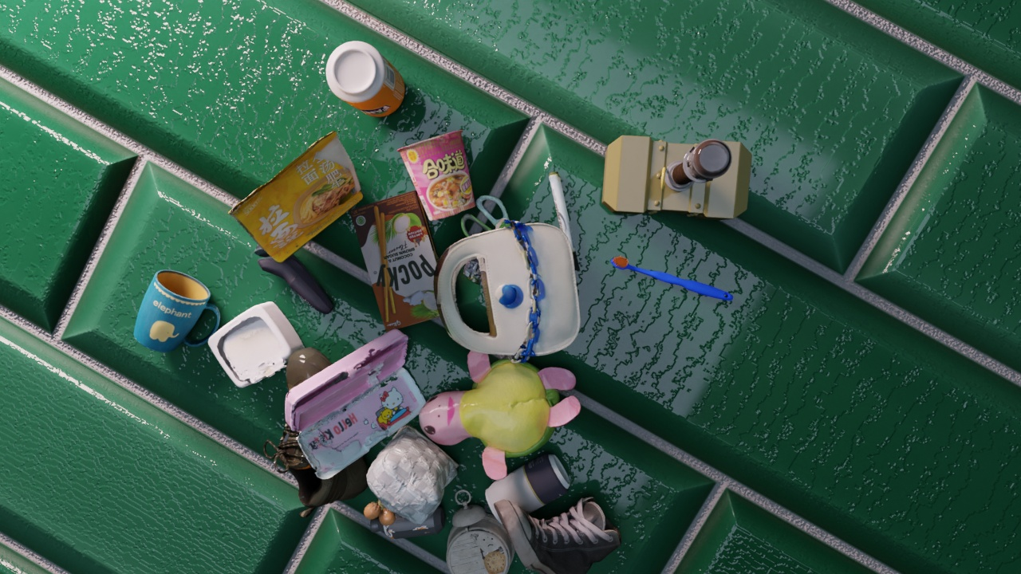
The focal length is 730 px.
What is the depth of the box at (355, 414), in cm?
103.2
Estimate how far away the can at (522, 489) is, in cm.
107.2
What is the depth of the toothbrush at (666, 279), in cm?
105.4
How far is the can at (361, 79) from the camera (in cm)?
100.6
